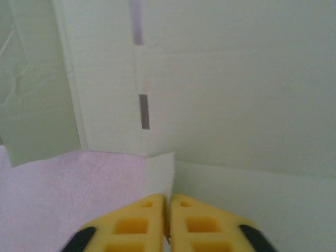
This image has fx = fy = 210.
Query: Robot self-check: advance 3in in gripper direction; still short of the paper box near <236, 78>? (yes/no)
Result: No
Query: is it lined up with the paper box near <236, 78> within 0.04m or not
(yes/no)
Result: No
